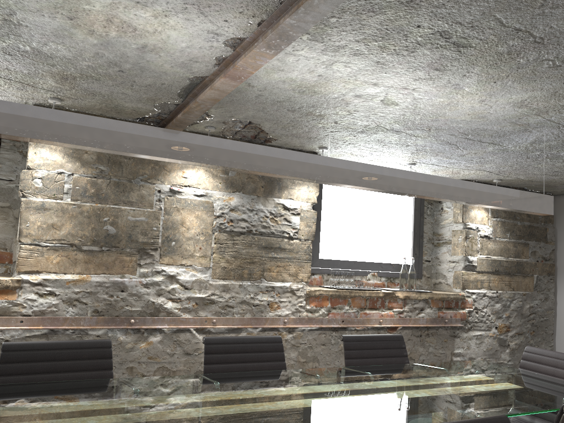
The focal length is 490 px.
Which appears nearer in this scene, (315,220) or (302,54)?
(302,54)

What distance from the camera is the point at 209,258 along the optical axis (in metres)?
3.47

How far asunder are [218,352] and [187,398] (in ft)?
2.33

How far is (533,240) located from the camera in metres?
5.04

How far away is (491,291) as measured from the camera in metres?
4.71

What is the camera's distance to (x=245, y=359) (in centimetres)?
268

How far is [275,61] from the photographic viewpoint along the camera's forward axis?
217 cm

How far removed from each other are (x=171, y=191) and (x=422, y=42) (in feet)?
6.67

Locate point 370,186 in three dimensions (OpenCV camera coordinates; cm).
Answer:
(41, -11, 226)

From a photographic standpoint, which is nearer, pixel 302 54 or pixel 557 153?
pixel 302 54

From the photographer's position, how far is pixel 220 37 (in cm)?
198

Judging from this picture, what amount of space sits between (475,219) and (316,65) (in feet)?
10.1

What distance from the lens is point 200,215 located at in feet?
11.4

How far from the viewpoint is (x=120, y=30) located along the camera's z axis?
1.96m

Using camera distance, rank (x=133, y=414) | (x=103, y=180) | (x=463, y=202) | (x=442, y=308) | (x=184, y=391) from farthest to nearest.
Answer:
(x=442, y=308)
(x=103, y=180)
(x=463, y=202)
(x=184, y=391)
(x=133, y=414)

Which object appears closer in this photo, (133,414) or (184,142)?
(133,414)

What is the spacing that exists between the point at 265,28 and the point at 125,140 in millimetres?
673

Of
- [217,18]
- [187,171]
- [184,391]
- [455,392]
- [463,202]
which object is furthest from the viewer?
[187,171]

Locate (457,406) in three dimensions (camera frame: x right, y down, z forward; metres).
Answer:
(0.73, 0.81, 2.04)

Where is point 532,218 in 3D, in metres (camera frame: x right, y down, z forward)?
(2.59, 0.07, 5.05)

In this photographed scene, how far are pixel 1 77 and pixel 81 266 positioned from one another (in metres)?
1.19

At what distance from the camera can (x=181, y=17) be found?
182 cm

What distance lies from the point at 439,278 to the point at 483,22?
3.45 m
